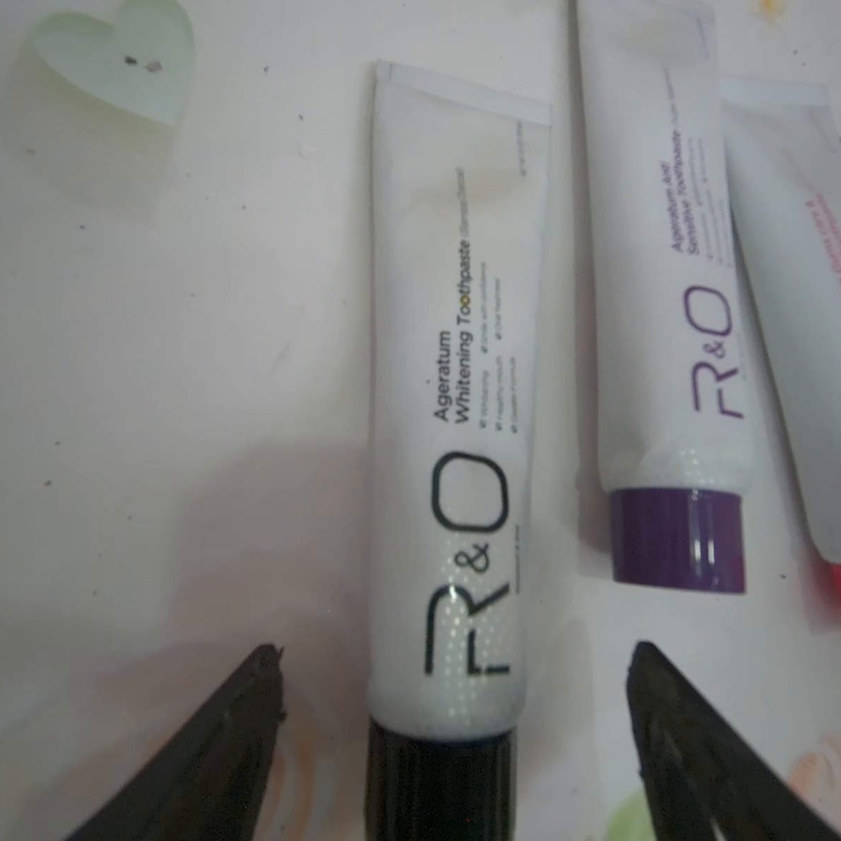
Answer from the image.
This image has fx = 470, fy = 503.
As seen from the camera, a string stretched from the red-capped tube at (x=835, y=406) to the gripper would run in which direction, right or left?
left
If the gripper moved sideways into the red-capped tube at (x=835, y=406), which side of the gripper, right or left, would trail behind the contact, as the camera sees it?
left
